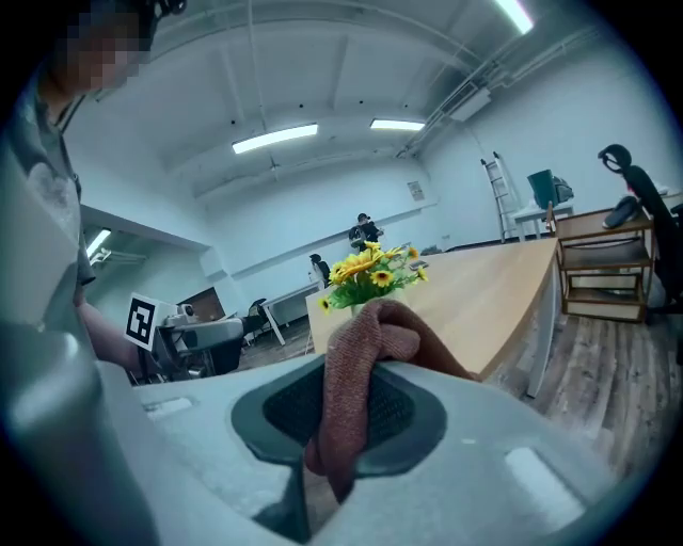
1. Find the distance between the surface at <271, 239> and the camera. Tell me briefly.
Somewhere near 3.10 m.
2. Which of the surface at <410, 227> and the surface at <282, 223> is the camera farther from? Answer in a sentence.
My answer is the surface at <410, 227>.
3. More than 6 m between the camera and the surface at <416, 175>? Answer yes or no.
No.
4. depth from camera for the surface at <243, 225>
Tell me briefly.
About 2.94 m from the camera.
5. Find the depth of the surface at <423, 247>. Answer in a sentence.
Its depth is about 4.02 m.
6. What's the range from the camera to the surface at <211, 244>? Tell me briefly.
Depth: 2.63 m.
